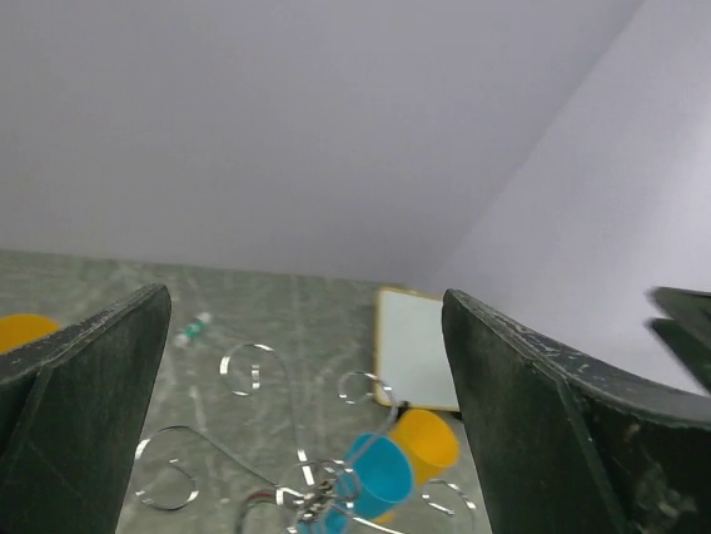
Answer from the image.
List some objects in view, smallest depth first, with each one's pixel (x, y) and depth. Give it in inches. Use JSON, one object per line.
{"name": "blue plastic cup", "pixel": [386, 476], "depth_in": 24.1}
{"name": "yellow plastic cup", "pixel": [431, 446], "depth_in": 26.1}
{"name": "small green white bottle", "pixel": [200, 321], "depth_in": 32.8}
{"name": "white rectangular board", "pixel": [411, 356], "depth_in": 35.5}

